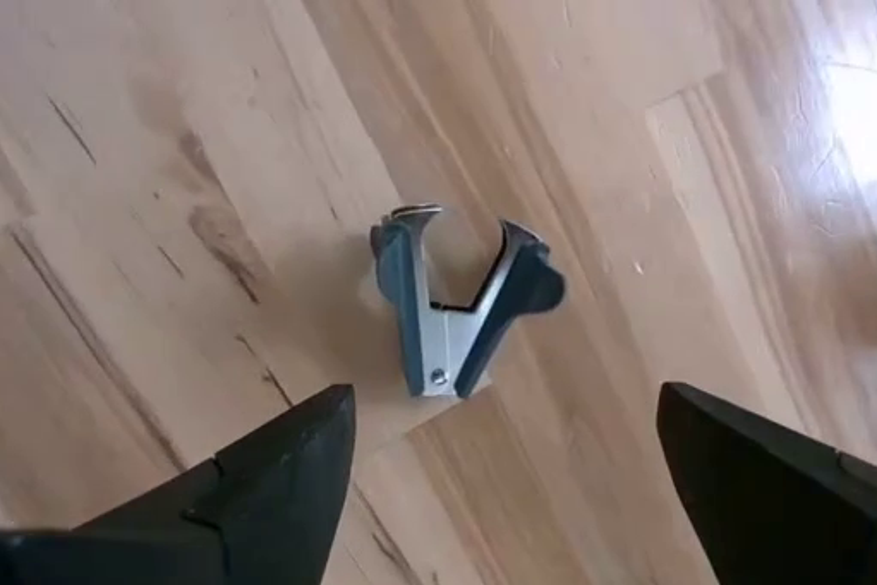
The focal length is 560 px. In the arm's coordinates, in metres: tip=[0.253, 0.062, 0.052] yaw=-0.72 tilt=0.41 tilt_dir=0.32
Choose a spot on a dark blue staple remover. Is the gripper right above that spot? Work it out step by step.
Dark blue staple remover: at (453, 323)
Spot straight below the gripper: (460, 371)
Offset right in the picture ≈ -0.003 m
Offset up in the picture ≈ 0.014 m
Picture right, in the arm's axes = (cos(yaw), sin(yaw)) = (cos(-0.72), sin(-0.72)) = (0.752, -0.659)
Picture up, in the arm's axes = (-sin(yaw), cos(yaw)) = (0.659, 0.752)
Move = offset right × picture right + offset up × picture up = -0.003 × (0.752, -0.659) + 0.014 × (0.659, 0.752) = (0.007, 0.013) m
Goal = tip + move = (0.253, 0.062) + (0.007, 0.013) = (0.260, 0.075) m
Length of the move = √(0.007² + 0.013²) = 0.015 m
Lined up (within 0.02 m)? 0.015 < 0.02, so yes
